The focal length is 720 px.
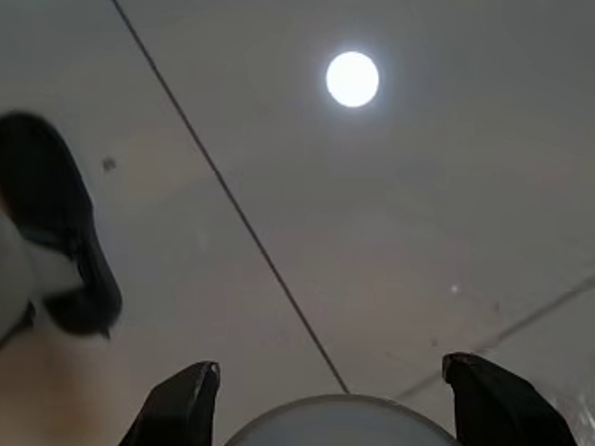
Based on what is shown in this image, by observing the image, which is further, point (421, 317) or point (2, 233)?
point (421, 317)

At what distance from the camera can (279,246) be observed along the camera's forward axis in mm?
602

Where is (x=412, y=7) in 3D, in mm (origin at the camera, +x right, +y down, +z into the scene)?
(94, -175, 595)

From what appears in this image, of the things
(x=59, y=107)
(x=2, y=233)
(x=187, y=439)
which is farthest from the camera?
(x=59, y=107)

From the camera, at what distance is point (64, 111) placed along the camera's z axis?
1.885 feet

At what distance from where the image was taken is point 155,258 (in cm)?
59.2

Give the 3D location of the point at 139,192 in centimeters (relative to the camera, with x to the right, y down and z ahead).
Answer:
(-13.0, -2.4, 58.6)

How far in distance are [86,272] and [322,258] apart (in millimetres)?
194

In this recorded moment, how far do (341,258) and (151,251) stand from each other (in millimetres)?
159

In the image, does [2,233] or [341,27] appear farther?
[341,27]

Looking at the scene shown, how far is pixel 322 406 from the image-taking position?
9.0cm

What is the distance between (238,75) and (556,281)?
12.71 inches

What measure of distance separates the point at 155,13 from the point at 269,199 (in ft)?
0.572

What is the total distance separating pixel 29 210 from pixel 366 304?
287mm

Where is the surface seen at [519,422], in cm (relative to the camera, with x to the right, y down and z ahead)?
(2.7, 2.4, 8.6)

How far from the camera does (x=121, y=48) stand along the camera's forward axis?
574 mm

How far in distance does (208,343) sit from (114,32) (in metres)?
0.265

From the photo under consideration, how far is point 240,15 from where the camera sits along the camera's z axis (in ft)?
1.907

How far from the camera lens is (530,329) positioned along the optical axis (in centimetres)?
62.5

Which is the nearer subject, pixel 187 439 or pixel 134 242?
pixel 187 439

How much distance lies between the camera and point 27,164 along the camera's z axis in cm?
55.2

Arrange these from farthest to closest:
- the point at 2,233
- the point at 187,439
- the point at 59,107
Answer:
the point at 59,107 > the point at 2,233 > the point at 187,439

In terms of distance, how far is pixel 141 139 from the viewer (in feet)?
1.912
